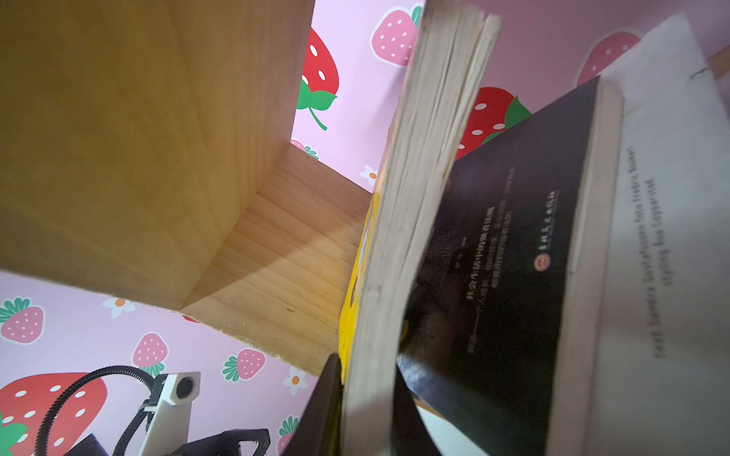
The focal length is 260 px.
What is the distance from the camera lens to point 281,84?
0.640 ft

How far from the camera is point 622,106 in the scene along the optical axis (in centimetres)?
10.9

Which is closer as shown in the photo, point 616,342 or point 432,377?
point 616,342

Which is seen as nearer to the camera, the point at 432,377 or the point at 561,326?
the point at 561,326

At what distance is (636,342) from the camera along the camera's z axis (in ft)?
0.240

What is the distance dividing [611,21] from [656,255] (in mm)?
298

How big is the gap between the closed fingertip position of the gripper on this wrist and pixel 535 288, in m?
0.073

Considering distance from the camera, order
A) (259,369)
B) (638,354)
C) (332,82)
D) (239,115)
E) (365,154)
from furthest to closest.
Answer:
(259,369)
(365,154)
(332,82)
(239,115)
(638,354)

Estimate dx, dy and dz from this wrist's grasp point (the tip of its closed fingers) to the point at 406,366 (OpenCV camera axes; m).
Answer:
(0.027, 0.027, 0.053)

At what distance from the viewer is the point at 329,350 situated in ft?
0.830

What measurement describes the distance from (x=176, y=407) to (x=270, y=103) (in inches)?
13.58

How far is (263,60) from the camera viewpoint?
150 mm

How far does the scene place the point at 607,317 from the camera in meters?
0.082

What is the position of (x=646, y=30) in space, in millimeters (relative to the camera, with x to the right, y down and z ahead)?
(271, -171, 243)

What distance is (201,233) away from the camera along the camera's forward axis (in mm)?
185

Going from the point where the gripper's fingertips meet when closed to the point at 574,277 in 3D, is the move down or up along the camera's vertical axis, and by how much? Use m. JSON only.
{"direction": "up", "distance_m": 0.033}

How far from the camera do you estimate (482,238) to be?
136mm

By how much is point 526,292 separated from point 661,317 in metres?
0.034

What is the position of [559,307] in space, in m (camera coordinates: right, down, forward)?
(0.067, 0.027, 0.086)

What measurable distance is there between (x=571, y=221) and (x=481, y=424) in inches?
3.05

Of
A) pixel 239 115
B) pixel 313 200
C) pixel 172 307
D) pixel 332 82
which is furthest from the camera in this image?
pixel 332 82

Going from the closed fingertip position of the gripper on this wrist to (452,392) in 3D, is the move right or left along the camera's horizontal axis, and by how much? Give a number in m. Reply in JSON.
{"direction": "right", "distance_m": 0.040}

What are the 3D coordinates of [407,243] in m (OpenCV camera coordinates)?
(0.012, 0.005, 0.067)

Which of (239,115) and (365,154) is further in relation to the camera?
(365,154)

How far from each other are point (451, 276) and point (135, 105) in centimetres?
15.4

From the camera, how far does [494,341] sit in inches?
4.05

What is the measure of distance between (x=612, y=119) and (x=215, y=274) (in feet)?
0.944
